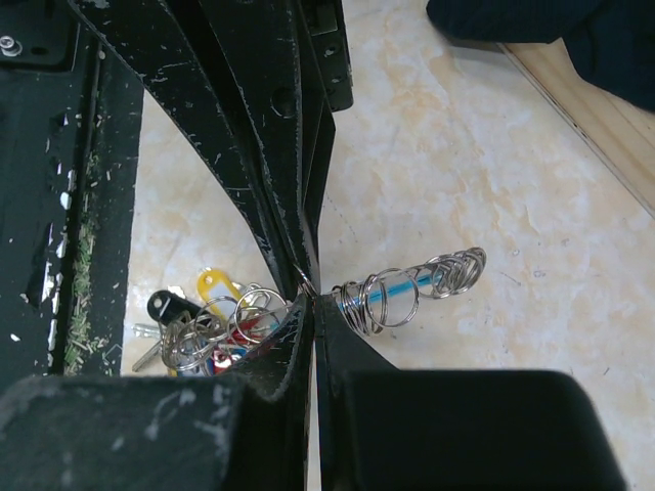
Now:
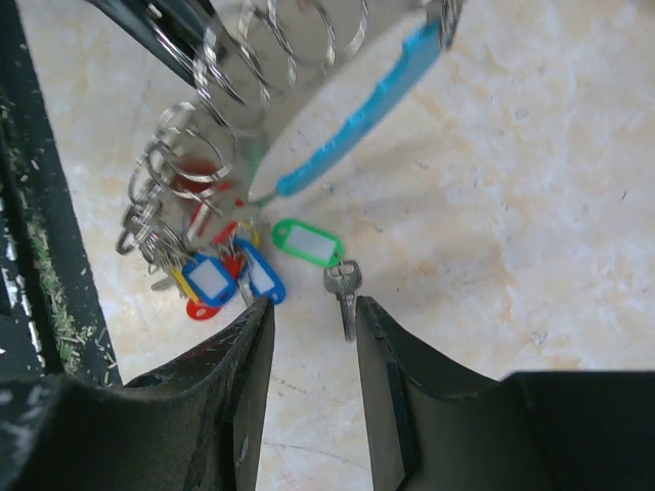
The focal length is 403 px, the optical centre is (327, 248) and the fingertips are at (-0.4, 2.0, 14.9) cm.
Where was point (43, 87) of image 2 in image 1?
[143, 115]
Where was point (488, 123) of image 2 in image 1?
[510, 272]
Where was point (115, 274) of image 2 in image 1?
[147, 300]
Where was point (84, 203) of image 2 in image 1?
[143, 226]
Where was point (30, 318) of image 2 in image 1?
[54, 316]
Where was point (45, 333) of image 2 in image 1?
[61, 333]
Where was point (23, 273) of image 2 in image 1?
[63, 272]
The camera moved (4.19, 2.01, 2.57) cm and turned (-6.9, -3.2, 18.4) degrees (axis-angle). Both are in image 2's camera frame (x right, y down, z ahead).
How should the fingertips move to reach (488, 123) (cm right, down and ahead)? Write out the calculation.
Same point in image 1: (510, 272)
Lens distortion: small
Corrected for the turn = (510, 272) rotated by (6.9, 3.2, -18.4) degrees = (530, 159)
Shift in x = 530 − 488 = 42 px
Pixels from centre = 530 − 327 = 203 px
Depth = (focal length × move right − pixels from centre × move ahead) ÷ shift = (403 × 4.19 − 203 × 2.57) ÷ 42 = (1688.57 − 521.71) ÷ 42 = 1166.86 ÷ 42 = 27.8 cm
Right of the camera ≈ 11.3 cm
Down from the camera ≈ -8.8 cm
From the fingertips = (right, down, depth) − fingertips = (11.3, -8.8, 27.8) − (-0.4, 2.0, 14.9) = (11.7, -10.8, 12.9) cm
Is that point where the fingertips would close? no
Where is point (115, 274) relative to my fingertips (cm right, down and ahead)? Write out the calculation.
Same point in image 1: (147, 300)
Lens distortion: small
Corrected for the turn = (147, 300) rotated by (6.9, 3.2, -18.4) degrees = (193, 300)
Shift in x = 193 − 115 = 78 px
Pixels from centre = 193 − 327 = -134 px
Depth = (focal length × move right − pixels from centre × move ahead) ÷ shift = (403 × 4.19 − (-134) × 2.57) ÷ 78 = (1688.57 − (-344.38)) ÷ 78 = 2032.95 ÷ 78 = 26.1 cm
Right of the camera = (x − centre x) × depth ÷ focal length = (115 − 327) × 26.1 ÷ 403 = -13.7 cm
Down from the camera = (y − centre y) × depth ÷ focal length = (274 − 248) × 26.1 ÷ 403 = 1.7 cm
From the fingertips = (right, down, depth) − fingertips = (-13.7, 1.7, 26.1) − (-0.4, 2.0, 14.9) = (-13.3, -0.3, 11.2) cm
Is that point where the fingertips would close? no
